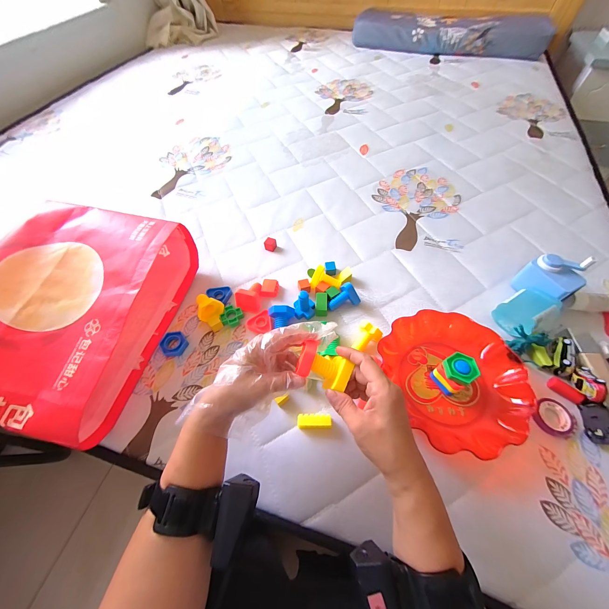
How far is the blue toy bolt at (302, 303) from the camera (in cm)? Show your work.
Edges: (304, 290), (304, 319)
Real size ≈ 5.1 cm
Size in the image = 319 - 290 = 29 px
Focal length ≈ 270 px
Distance from the camera = focal length * real size / size in the image = 270 * 5.1 / 29 = 47.5 cm
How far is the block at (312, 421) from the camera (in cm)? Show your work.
Edges: (297, 421), (332, 421)
Real size ≈ 5.1 cm
Size in the image = 332 - 297 = 35 px
Distance from the camera = focal length * real size / size in the image = 270 * 5.1 / 35 = 39.3 cm
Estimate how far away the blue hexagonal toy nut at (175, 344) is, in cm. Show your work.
Edges: (159, 344), (188, 344)
Real size ≈ 5.2 cm
Size in the image = 188 - 159 = 29 px
Distance from the camera = focal length * real size / size in the image = 270 * 5.2 / 29 = 48.4 cm
